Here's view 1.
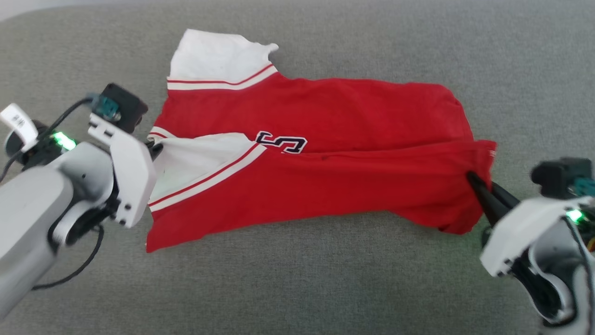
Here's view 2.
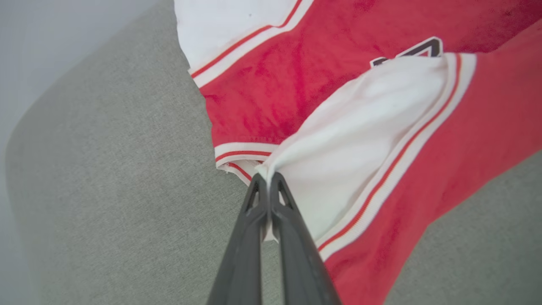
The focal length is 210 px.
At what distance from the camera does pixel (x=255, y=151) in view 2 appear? around 6.8 inches
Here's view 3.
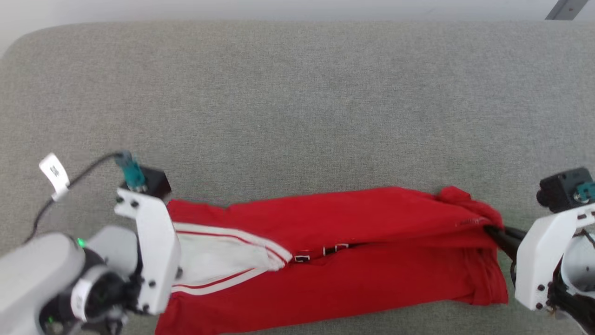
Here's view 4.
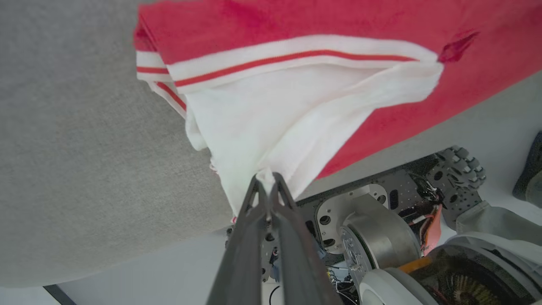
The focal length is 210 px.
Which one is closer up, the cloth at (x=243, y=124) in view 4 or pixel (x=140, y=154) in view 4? the cloth at (x=243, y=124) in view 4
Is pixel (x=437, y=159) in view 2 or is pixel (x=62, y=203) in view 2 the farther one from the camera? pixel (x=62, y=203) in view 2
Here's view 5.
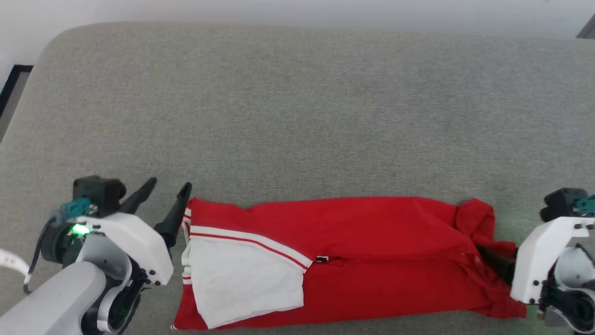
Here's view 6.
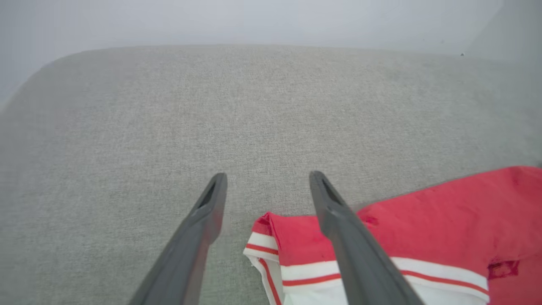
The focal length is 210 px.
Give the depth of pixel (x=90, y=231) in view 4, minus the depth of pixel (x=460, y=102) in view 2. 1.6 inches
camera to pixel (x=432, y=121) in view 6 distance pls around 10.4 inches
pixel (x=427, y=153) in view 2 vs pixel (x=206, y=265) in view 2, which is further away pixel (x=206, y=265) in view 2
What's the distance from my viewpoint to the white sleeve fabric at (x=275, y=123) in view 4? around 5.0 inches
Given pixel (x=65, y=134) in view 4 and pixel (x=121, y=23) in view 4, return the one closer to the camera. pixel (x=121, y=23) in view 4
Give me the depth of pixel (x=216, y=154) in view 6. around 8.3 inches
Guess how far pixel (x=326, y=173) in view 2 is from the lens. around 5.4 inches
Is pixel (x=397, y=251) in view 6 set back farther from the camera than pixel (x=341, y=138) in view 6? nope
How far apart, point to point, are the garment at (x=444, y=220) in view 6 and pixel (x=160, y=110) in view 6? around 12.4 inches
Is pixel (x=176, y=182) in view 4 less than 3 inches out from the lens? nope
